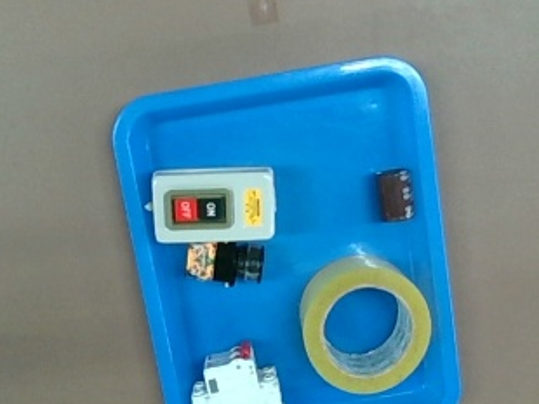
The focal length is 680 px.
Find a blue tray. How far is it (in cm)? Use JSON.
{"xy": [329, 127], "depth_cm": 58.3}
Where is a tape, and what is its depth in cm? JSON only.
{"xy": [372, 371], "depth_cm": 58.6}
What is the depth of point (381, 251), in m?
0.606
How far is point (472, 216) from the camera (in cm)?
60.3
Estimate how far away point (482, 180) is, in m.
0.596
